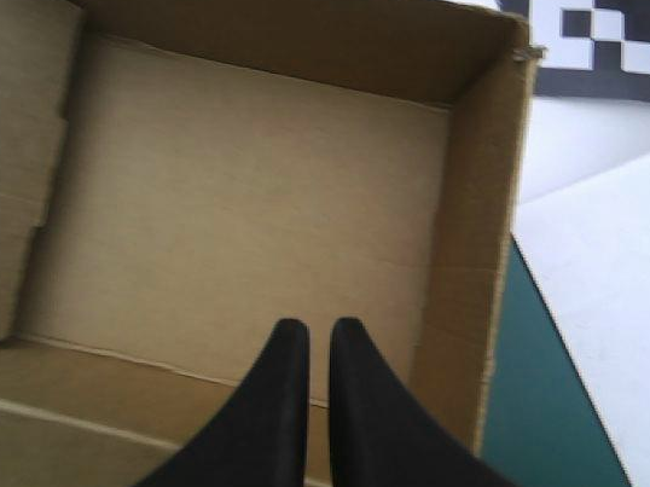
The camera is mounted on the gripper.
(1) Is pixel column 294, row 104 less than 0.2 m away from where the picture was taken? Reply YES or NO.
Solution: NO
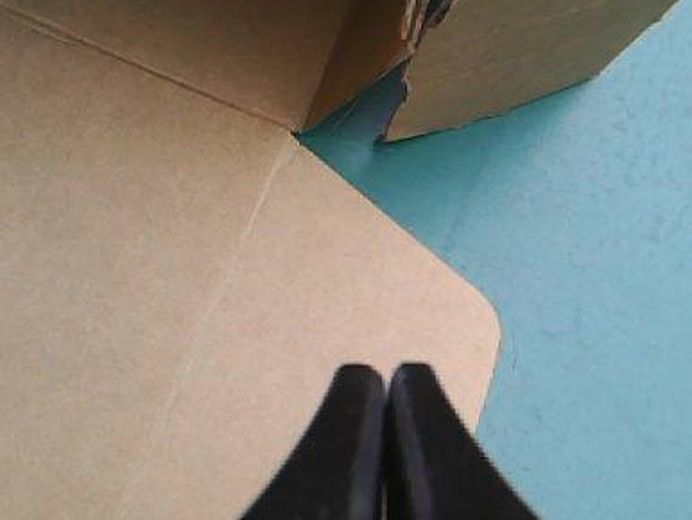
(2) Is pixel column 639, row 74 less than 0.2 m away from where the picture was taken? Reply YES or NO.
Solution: NO
